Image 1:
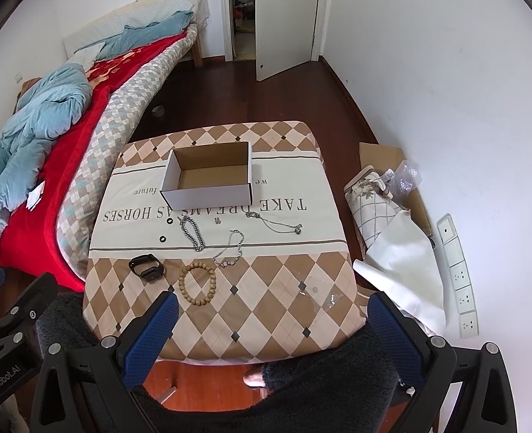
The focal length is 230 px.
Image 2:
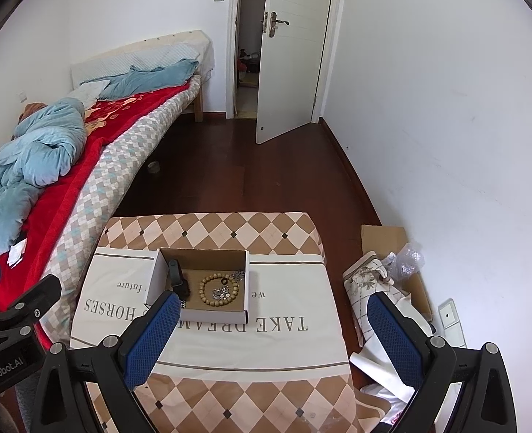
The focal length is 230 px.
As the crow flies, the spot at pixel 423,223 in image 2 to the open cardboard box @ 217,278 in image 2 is 80.9 centimetres.
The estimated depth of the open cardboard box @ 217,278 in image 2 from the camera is 44.4 centimetres.
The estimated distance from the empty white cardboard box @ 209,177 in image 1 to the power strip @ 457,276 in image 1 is 84.9 centimetres.
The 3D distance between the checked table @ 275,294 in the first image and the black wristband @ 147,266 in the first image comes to 25.7 centimetres.
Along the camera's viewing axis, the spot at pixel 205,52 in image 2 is 153.3 centimetres out.
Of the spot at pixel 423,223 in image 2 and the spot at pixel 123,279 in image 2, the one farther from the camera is the spot at pixel 423,223 in image 2.
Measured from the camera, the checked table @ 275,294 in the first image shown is 37.7 centimetres away.
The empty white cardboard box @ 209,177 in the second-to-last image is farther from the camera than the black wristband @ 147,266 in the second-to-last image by 10.9 centimetres.
